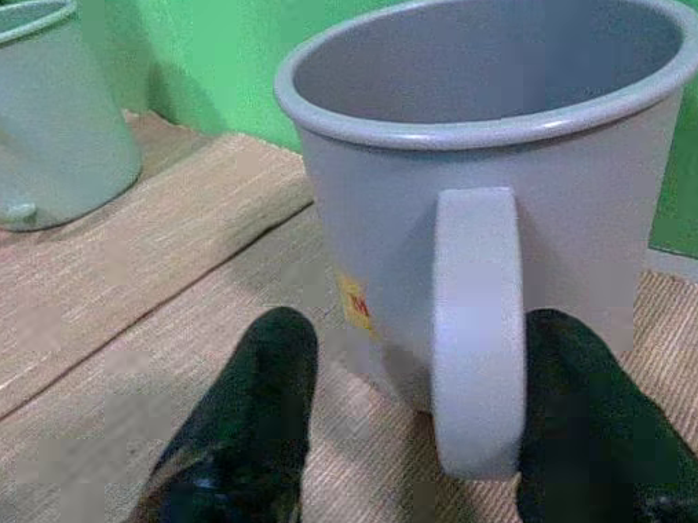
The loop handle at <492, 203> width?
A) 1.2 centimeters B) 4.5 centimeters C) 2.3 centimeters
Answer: A
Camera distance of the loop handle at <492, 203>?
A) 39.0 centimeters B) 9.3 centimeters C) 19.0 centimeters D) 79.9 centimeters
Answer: B
